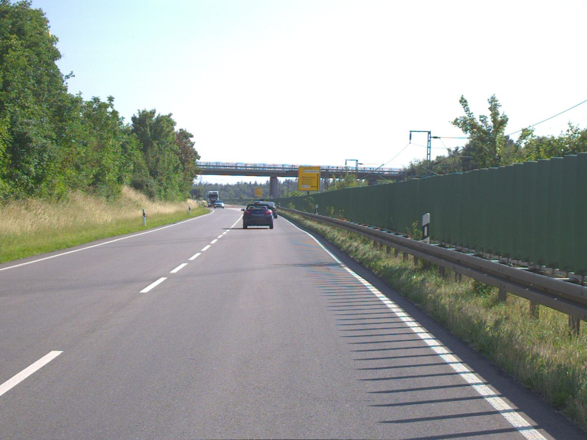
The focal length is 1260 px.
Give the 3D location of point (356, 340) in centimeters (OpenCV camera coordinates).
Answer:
(67, 128, 1346)

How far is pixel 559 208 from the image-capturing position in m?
13.7

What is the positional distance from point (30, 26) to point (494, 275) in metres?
46.3

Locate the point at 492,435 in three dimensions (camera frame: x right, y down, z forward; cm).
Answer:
(131, 140, 825)

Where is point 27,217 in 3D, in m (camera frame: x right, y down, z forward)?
(-9.85, -0.09, 46.49)

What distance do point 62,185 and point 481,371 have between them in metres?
52.3

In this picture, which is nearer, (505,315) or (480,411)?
(480,411)

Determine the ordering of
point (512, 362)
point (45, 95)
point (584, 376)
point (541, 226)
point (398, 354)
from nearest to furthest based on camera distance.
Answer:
point (584, 376)
point (512, 362)
point (398, 354)
point (541, 226)
point (45, 95)

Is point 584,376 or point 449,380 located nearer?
point 584,376

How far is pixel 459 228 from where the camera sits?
21.6 m

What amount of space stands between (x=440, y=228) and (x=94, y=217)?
38.0 metres

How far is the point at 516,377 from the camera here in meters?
10.8

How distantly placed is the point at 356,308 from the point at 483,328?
144 inches

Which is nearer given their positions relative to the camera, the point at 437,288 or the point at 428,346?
the point at 428,346

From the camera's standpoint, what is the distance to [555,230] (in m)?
14.1

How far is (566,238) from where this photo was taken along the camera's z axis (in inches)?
533

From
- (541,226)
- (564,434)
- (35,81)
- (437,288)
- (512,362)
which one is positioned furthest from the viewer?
(35,81)

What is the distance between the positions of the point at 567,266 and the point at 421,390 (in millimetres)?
3919

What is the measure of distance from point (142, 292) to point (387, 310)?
4.52m

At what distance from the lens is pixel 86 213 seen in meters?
60.4

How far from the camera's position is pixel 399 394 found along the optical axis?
9903 millimetres

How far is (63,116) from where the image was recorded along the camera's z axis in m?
58.7

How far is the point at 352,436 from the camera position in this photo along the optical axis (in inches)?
322
